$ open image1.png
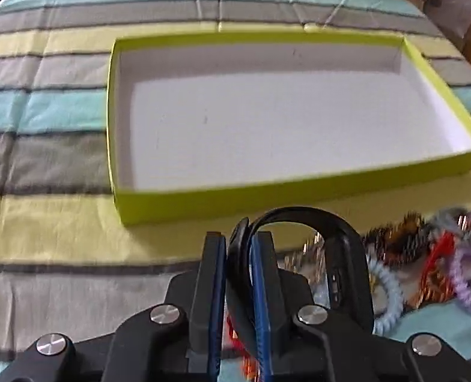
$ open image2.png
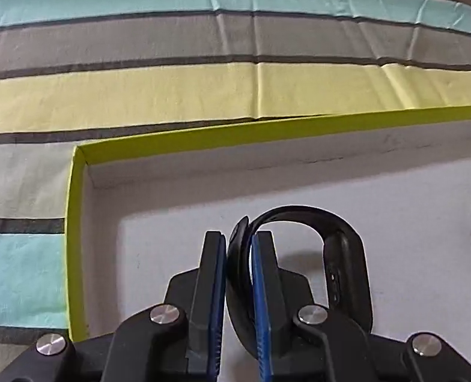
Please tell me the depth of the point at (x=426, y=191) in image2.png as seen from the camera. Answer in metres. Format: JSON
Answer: {"answer_m": 0.188}
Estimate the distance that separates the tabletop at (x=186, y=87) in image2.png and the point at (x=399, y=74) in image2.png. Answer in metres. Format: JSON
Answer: {"answer_m": 0.153}
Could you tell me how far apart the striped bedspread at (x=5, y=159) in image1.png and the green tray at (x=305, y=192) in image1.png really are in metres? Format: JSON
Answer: {"answer_m": 0.198}
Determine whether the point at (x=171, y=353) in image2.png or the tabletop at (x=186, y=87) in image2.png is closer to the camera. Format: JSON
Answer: {"answer": "point at (x=171, y=353) in image2.png"}
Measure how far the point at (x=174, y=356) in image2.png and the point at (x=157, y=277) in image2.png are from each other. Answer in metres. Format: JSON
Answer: {"answer_m": 0.077}
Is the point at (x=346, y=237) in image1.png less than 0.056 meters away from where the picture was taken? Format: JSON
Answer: {"answer": false}
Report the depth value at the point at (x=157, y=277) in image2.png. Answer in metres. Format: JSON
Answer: {"answer_m": 0.150}
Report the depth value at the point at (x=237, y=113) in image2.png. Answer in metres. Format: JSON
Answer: {"answer_m": 0.200}
